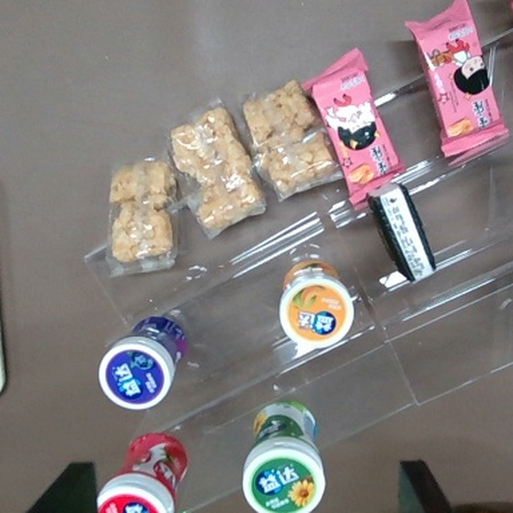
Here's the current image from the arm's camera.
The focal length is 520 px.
Question: Tell me how much farther the gripper must advance to line up with the green gum at (286, 472). Answer in millimeters. No need to be exact.
Answer: around 176 millimetres

Question: lateral/vertical alignment correction for the green gum at (286, 472)
Answer in millimeters. No need to be exact.
Answer: 10 millimetres right, 91 millimetres down

